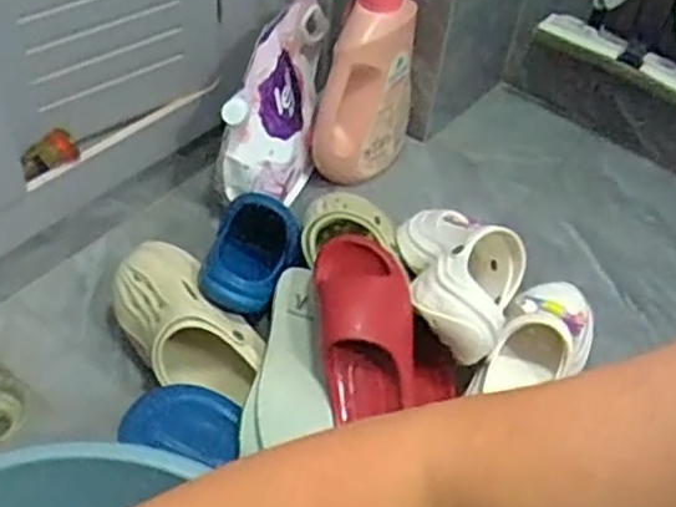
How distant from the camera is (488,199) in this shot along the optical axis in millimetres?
1299

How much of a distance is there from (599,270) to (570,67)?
39.2cm

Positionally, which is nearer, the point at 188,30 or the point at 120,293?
the point at 120,293

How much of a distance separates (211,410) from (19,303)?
343 mm

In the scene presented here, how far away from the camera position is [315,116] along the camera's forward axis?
119.4 centimetres

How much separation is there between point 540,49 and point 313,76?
0.436 meters

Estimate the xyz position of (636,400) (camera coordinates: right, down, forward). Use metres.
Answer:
(0.100, 0.049, 0.273)

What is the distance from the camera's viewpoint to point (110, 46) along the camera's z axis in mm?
1092

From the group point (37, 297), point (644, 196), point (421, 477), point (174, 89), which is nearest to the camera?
point (421, 477)

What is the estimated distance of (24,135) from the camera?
93.1 cm

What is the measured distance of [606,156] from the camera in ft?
4.518

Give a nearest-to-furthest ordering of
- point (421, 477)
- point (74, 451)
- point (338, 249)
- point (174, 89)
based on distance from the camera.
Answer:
point (421, 477) → point (74, 451) → point (338, 249) → point (174, 89)

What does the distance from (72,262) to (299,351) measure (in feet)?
1.152

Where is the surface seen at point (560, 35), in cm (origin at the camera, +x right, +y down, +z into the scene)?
(37.7, -36.9, 136.7)

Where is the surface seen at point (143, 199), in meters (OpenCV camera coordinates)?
(-0.277, -0.076, 1.150)

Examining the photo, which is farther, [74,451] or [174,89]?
[174,89]

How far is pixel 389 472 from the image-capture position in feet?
0.998

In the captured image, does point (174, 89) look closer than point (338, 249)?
No

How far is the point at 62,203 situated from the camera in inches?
41.20

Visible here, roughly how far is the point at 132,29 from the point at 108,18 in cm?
3.3

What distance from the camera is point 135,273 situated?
95.0 centimetres

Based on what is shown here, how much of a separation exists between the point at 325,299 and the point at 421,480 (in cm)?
58.2

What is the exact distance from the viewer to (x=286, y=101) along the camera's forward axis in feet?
3.729
